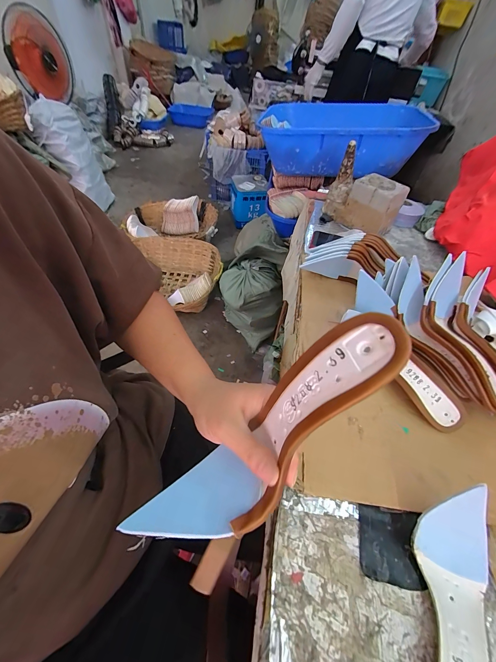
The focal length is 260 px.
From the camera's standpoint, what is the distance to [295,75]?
202.6 cm

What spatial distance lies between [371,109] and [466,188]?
0.625 m

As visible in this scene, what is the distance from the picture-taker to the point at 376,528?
1.019 feet

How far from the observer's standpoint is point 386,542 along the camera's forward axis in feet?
0.992

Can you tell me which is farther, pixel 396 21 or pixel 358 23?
pixel 358 23

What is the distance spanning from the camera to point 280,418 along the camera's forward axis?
0.662 ft

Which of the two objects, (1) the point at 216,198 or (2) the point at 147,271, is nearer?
(2) the point at 147,271

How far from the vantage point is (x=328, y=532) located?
0.305 metres

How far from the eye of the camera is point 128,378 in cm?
47.5

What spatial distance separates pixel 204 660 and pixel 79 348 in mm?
371

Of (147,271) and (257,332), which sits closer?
(147,271)

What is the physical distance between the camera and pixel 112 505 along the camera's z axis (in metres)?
0.312

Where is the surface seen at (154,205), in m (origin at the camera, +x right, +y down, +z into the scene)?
(-0.735, -0.980, 2.074)

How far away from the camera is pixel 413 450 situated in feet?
1.183

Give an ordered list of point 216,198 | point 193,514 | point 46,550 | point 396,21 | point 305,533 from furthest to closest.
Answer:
point 216,198 > point 396,21 > point 305,533 > point 46,550 > point 193,514

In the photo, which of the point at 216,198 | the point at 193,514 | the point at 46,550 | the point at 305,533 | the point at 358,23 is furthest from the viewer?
the point at 216,198

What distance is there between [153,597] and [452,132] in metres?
2.249

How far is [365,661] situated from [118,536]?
0.279 metres

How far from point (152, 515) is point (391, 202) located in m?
0.765

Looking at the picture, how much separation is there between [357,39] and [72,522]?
2.091 metres

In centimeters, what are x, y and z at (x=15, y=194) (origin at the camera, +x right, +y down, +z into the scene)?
(-16.5, -9.7, 18.8)

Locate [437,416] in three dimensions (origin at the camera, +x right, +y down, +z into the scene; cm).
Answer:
(27.0, 12.2, 37.8)

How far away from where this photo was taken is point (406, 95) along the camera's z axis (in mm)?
1573
